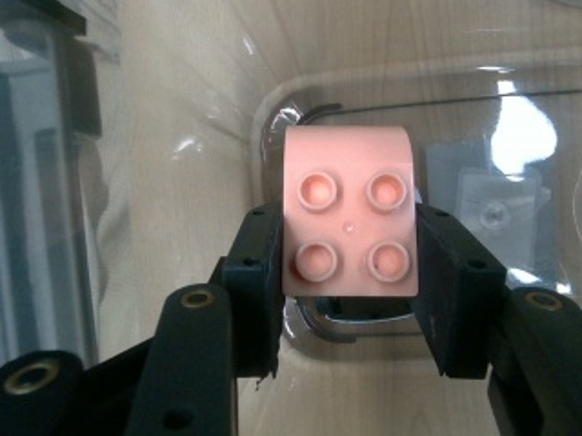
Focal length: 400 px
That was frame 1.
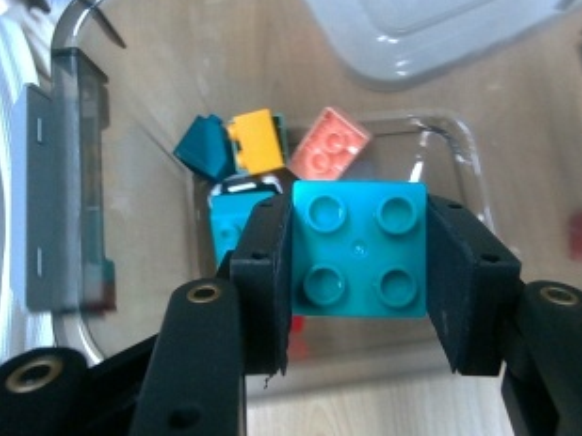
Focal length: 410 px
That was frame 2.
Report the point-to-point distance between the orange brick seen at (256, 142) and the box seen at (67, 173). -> approx. 0.093m
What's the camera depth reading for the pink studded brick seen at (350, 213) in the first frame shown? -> approx. 0.106m
